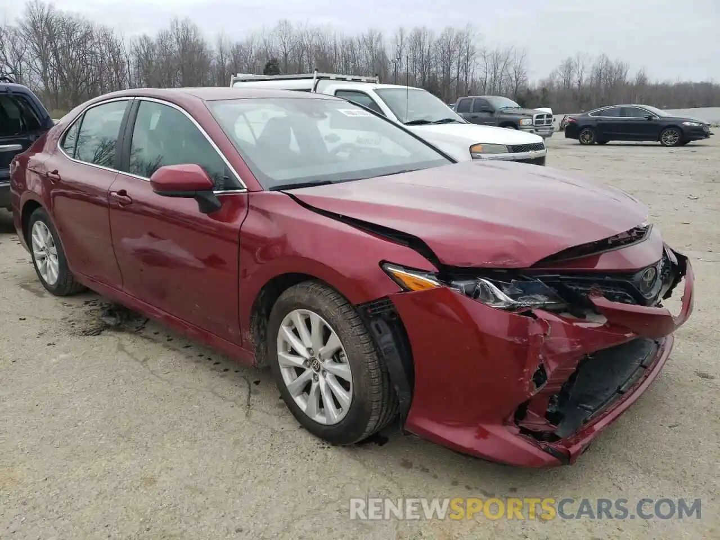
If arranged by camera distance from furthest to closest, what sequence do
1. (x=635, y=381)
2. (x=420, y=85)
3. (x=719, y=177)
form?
(x=420, y=85)
(x=719, y=177)
(x=635, y=381)

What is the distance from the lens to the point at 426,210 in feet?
8.24

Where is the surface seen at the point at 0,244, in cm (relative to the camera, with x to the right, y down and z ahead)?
(-416, -29, 686)

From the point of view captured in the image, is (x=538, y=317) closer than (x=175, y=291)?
Yes

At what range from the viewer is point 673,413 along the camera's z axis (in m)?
2.94

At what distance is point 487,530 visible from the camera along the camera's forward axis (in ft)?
7.23

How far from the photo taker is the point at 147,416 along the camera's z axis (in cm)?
303

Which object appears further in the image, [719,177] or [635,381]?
[719,177]

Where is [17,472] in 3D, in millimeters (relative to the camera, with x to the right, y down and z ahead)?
(-1496, 885, 2588)

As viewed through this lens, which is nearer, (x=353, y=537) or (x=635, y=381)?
(x=353, y=537)

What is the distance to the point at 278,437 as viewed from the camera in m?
2.83

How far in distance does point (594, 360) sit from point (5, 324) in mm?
3983

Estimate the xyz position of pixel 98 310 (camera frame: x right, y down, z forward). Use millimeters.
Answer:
(-2005, 313, 4551)

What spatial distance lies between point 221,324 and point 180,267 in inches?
16.2

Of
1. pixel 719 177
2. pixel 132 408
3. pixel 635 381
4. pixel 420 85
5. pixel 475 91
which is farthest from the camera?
pixel 475 91

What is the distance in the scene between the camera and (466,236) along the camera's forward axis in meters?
2.31

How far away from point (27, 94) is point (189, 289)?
5.66 meters

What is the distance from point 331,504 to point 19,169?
4.04 metres

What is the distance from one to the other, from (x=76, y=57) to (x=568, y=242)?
52205mm

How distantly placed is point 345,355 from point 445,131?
6.51m

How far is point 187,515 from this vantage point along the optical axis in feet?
7.59

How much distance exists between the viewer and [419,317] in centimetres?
227

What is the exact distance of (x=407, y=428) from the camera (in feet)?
7.97
